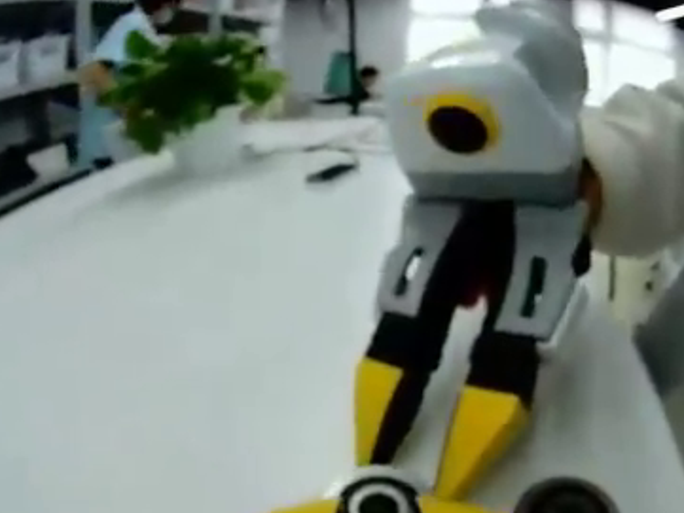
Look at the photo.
Between the spot at x=245, y=74 and the spot at x=639, y=231, the one closer to the camera is the spot at x=639, y=231.
Between the spot at x=438, y=449 and the spot at x=271, y=31, the one closer to the camera is the spot at x=438, y=449.
Between the spot at x=287, y=31 and the spot at x=254, y=250, the one closer to the camera is the spot at x=254, y=250.
